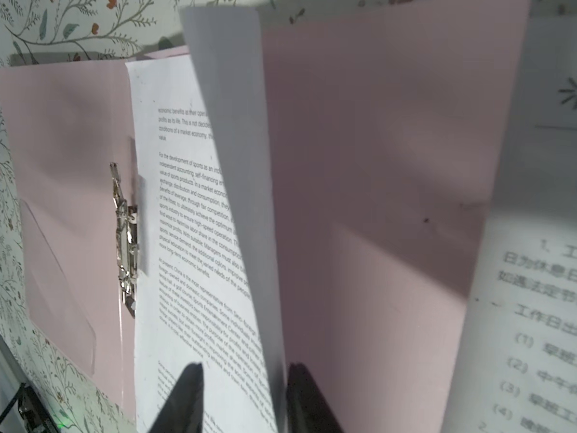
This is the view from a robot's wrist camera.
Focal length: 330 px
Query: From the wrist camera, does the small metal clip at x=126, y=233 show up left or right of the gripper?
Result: Left
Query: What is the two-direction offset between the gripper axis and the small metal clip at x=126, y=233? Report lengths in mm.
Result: Left 96 mm, then down 57 mm
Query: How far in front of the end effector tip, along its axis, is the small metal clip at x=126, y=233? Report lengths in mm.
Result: ~165 mm
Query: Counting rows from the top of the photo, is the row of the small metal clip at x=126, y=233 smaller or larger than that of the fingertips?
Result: Smaller
